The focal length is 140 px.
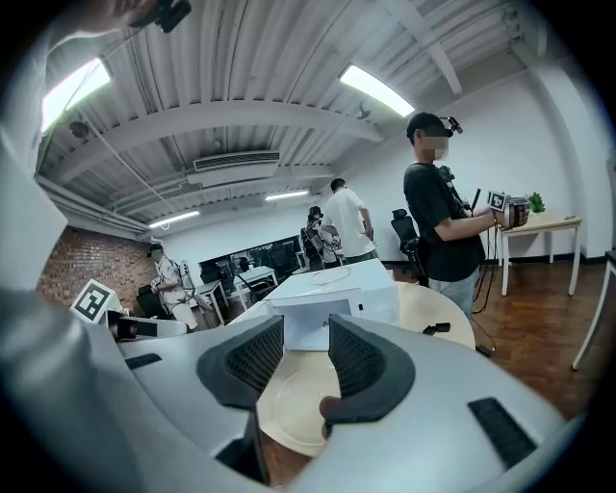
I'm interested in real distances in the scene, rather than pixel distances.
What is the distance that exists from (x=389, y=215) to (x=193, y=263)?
17.689 feet

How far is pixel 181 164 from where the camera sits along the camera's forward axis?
6.084 ft

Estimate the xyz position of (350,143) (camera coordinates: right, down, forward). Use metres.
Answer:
(1.044, -2.363, 2.939)

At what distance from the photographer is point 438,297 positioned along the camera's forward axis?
1.727ft

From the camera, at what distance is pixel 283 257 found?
142.94 inches

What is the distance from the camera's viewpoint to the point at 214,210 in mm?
3767

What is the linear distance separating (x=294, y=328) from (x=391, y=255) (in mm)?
3268

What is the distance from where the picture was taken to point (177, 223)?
10.725ft

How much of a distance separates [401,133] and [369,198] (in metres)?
1.583

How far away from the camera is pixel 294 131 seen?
7.098 feet

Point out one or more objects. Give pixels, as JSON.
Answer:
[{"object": "plate", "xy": [289, 409]}]

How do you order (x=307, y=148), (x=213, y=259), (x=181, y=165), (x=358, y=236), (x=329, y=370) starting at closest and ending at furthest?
(x=329, y=370)
(x=358, y=236)
(x=181, y=165)
(x=307, y=148)
(x=213, y=259)

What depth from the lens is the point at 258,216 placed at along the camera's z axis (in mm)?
4522

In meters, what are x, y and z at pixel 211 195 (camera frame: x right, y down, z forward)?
(-2.590, -1.325, 3.447)

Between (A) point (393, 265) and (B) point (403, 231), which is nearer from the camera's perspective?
(B) point (403, 231)

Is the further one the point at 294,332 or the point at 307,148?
the point at 307,148

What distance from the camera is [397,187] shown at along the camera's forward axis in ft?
8.376

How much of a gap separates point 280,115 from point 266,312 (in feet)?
7.183
